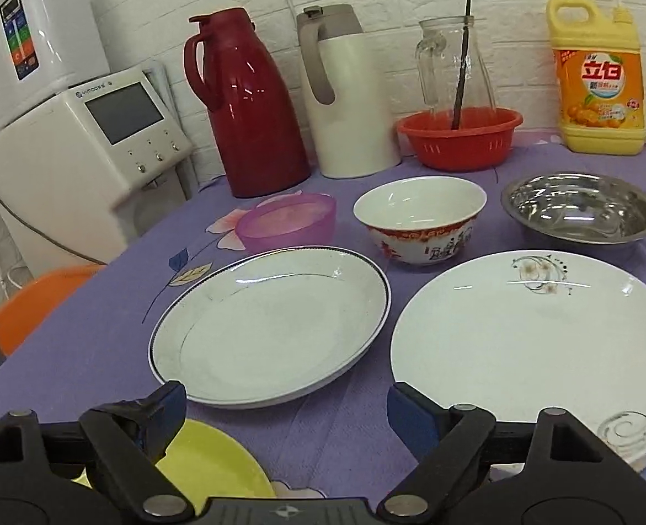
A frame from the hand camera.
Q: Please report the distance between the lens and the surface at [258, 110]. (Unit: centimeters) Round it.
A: The camera is 59cm from the surface at [258, 110].
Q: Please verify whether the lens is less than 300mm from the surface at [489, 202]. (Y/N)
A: N
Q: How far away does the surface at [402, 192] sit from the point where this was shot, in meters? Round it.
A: Maybe 0.39m.
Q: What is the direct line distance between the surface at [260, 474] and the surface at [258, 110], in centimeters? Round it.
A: Best guess: 53cm.
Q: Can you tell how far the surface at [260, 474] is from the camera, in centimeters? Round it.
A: 17cm, roughly.
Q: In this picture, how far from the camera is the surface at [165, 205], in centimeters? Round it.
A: That's 81cm.
